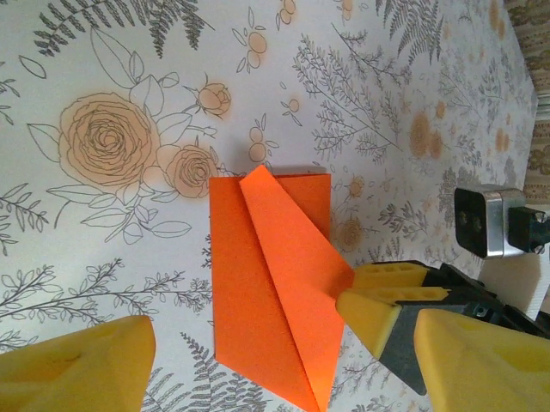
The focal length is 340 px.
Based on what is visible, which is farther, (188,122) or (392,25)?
(392,25)

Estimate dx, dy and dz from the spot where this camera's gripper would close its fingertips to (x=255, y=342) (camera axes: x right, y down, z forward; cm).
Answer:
(-1.6, 4.9, 11.2)

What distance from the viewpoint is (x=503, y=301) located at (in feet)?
0.66

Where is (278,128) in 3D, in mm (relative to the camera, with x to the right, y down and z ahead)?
(0, -48, 205)

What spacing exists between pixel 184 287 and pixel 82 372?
0.11 meters

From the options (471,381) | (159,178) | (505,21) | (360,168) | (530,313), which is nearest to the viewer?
(471,381)

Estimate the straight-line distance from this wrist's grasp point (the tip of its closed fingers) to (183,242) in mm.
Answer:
92

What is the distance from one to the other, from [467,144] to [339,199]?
280mm

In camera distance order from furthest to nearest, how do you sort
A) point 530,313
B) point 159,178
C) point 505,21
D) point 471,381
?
point 505,21 → point 530,313 → point 159,178 → point 471,381

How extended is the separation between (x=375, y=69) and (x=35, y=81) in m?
0.23

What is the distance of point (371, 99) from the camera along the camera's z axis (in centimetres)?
27.0

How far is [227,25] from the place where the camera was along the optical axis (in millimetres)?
174

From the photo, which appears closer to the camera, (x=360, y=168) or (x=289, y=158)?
(x=289, y=158)

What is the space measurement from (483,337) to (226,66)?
0.16 meters

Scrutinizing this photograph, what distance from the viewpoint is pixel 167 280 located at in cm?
16.5

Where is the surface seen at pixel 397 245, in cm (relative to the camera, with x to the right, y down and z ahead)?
(11.6, 3.8, 32.6)

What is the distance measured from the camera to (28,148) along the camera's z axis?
12.2cm

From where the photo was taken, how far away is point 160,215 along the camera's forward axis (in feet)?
0.52

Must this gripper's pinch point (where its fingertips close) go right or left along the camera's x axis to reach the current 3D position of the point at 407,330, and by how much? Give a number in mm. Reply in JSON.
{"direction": "right", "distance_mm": 70}

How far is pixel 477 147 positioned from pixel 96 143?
477 mm

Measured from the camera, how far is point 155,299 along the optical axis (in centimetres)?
16.2

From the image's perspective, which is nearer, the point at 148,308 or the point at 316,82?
the point at 148,308

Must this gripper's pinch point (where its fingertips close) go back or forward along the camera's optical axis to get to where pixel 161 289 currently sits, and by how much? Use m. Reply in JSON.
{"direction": "forward", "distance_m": 0.070}

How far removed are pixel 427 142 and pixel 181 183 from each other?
280mm

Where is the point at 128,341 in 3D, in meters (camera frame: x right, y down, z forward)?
(-0.036, 0.033, 0.080)

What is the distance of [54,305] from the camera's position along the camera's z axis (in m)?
0.13

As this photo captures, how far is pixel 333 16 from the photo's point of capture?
229 mm
